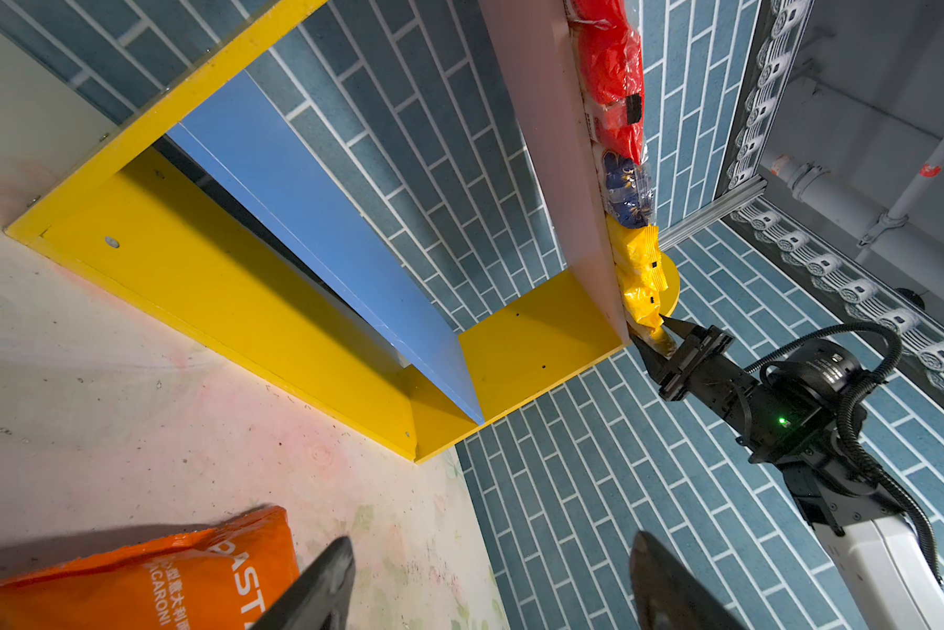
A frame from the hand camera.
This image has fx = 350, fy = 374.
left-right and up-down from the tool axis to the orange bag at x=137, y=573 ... 19 cm left, 10 cm down
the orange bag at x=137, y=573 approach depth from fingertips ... 6 cm
